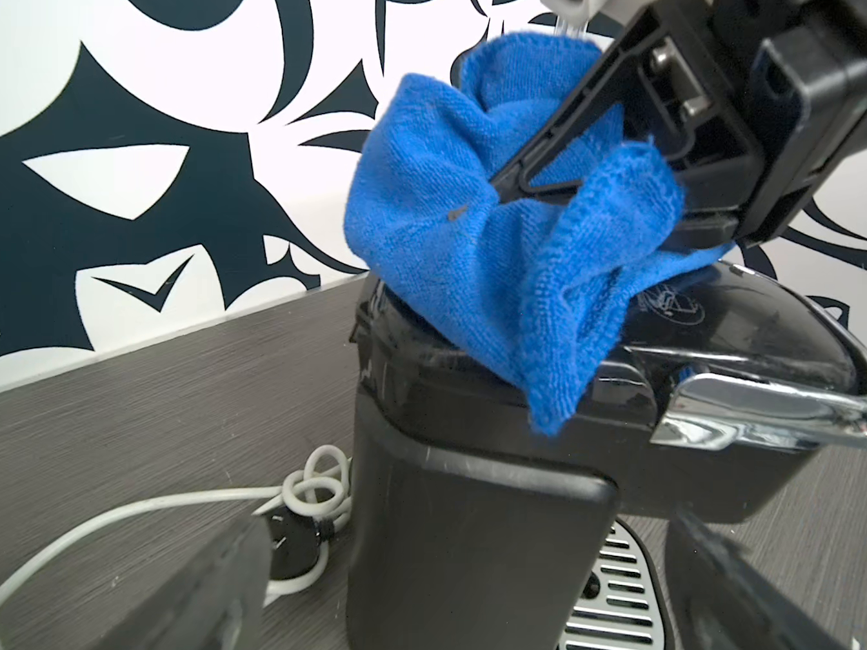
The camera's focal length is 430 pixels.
from the fingertips, is the blue cloth at x=524, y=276 under 40 millimetres away
Format: JSON
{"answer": false}
from the fingertips, is the black plug at x=296, y=531 under 600 millimetres away
Format: JSON
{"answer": true}
